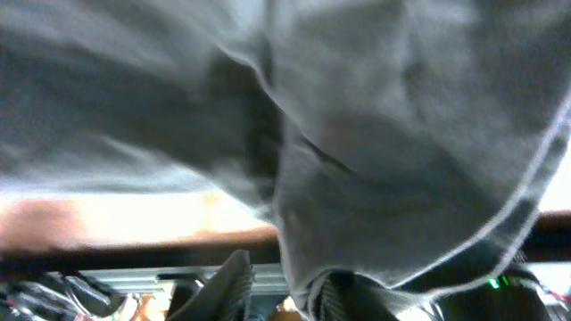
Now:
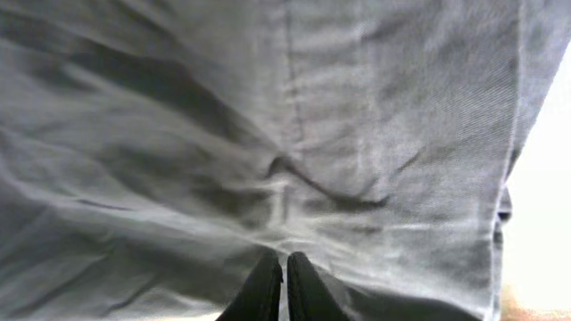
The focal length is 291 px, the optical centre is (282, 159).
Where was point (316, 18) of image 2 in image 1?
out of view
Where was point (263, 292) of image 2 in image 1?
on the gripper
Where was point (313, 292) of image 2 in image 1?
on the gripper
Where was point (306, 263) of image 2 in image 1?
on the gripper
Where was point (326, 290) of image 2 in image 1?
on the gripper
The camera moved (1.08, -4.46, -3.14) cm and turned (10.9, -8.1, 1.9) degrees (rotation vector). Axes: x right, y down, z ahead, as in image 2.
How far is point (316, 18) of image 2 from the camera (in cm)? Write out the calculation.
Match in image 1: out of view, so can't triangulate
Depth by eye ≈ 10.0 cm
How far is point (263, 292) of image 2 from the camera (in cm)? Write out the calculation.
Match in image 1: it moves with the camera, so can't triangulate
Depth by eye ≈ 6.5 cm
